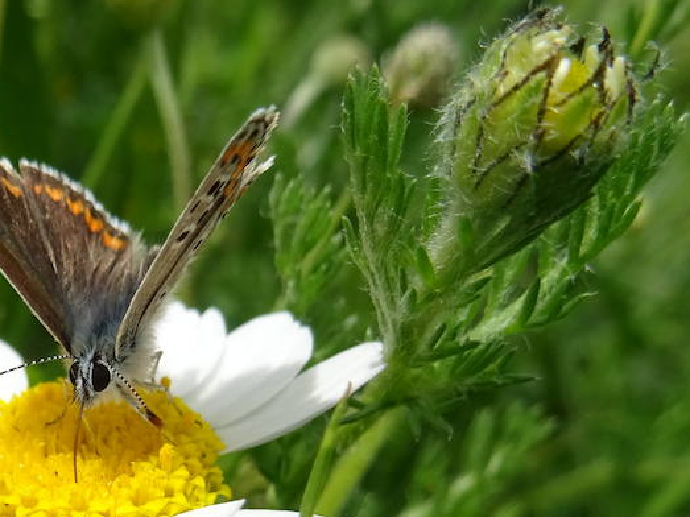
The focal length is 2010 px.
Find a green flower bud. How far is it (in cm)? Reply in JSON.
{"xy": [534, 127], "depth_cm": 9.3}
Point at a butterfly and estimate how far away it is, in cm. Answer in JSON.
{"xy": [79, 247], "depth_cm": 11.6}
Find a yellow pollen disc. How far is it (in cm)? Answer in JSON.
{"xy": [75, 474], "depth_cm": 10.6}
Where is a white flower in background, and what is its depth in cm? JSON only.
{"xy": [111, 466], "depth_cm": 10.6}
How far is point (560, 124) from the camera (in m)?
0.093
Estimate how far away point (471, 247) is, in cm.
9.5
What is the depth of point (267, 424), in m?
0.111
